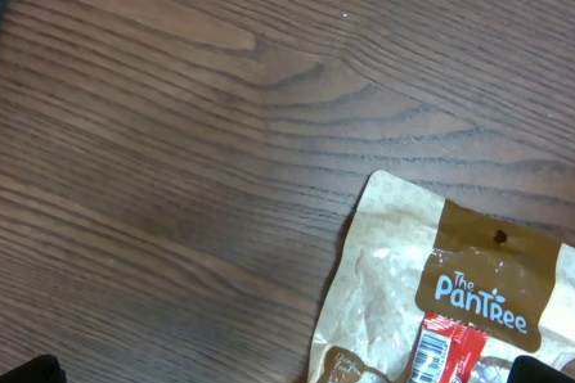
Starting from the middle of the photo, should the arm slide left or right to avoid the barcode? -> left
Suppose two grippers wait at opposite side edges of the image. Which one, left or right, has the shorter reach to the snack pouch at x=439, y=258? -> right
